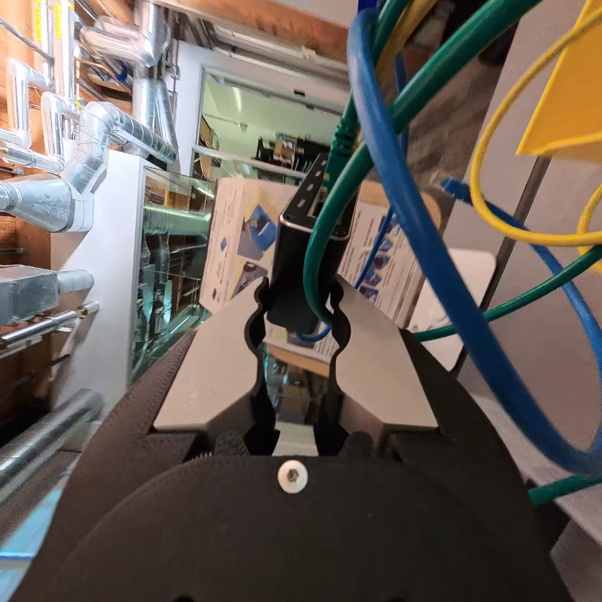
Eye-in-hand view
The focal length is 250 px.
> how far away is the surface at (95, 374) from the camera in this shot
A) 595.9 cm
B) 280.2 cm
B) 280.2 cm
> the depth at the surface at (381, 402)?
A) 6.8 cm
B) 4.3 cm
A) 6.8 cm
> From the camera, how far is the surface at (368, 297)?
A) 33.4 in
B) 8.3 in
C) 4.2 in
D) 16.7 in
D) 16.7 in
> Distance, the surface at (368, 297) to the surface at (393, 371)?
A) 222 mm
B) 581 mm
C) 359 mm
C) 359 mm
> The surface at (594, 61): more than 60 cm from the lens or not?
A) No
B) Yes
A) No
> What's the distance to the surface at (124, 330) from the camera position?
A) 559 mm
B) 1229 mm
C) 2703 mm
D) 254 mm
C) 2703 mm
